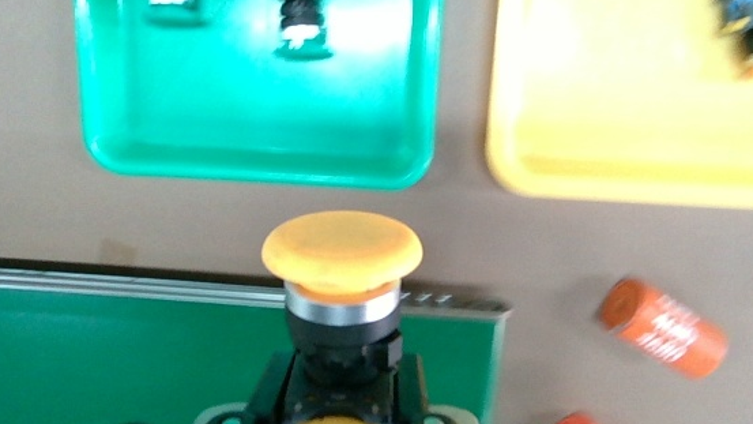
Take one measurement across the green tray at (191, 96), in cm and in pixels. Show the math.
Physical size ≈ 25.0 cm
Opposite edges: (76, 27), (439, 27)
Size in the image = 439 - 76 = 363 px
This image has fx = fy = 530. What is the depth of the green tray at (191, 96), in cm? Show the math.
Depth = focal length × physical size / size in the image = 530 × 25.0 / 363 = 36.5 cm
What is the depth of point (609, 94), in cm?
38.7
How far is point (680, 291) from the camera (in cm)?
42.3
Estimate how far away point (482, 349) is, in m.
0.367
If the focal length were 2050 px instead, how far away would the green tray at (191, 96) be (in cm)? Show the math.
Depth = focal length × physical size / size in the image = 2050 × 25.0 / 363 = 141.2 cm
